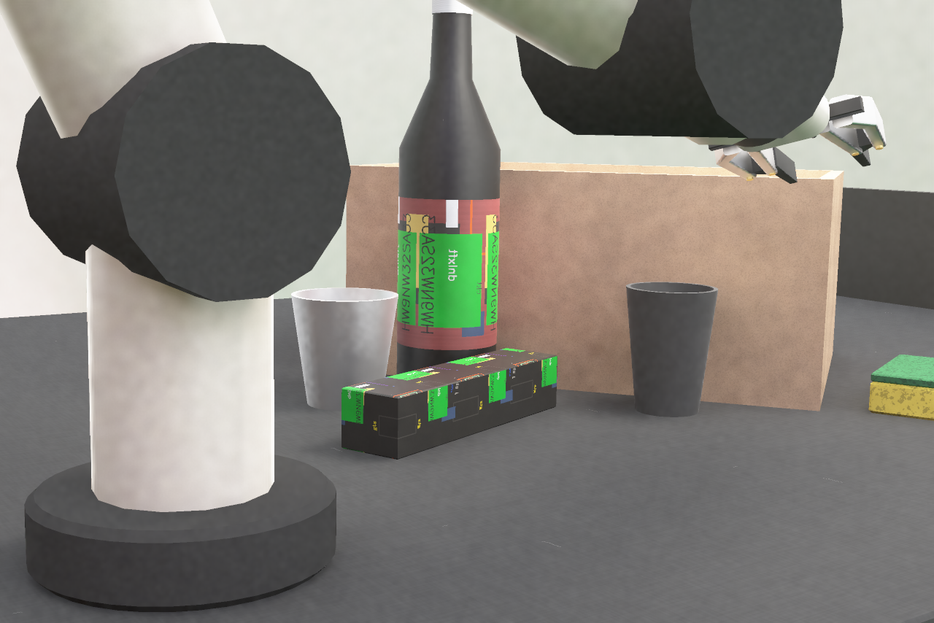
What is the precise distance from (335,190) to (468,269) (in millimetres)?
374

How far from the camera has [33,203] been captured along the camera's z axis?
559 millimetres

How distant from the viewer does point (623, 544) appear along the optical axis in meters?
0.606

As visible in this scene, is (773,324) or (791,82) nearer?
(791,82)

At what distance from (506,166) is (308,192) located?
27.91 inches

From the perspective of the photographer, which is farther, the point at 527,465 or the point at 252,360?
the point at 527,465

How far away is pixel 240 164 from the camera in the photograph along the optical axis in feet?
1.655

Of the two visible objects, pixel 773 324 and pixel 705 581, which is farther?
pixel 773 324

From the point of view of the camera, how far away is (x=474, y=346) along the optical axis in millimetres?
914

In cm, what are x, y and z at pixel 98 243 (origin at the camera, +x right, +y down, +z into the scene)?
(-15.5, -2.9, 52.1)

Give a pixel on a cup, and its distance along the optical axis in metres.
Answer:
[342,339], 0.868 metres

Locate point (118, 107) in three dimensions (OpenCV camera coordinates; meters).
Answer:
(-0.136, -0.080, 0.483)

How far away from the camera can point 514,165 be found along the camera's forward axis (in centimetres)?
121.8

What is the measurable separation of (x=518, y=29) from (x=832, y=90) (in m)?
3.120

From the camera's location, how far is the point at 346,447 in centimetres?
77.7

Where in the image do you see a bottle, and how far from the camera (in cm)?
(448, 209), 89.3 cm

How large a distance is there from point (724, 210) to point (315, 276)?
12.312 ft

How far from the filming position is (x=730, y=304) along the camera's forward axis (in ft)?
3.025

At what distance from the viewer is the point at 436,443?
2.580 feet
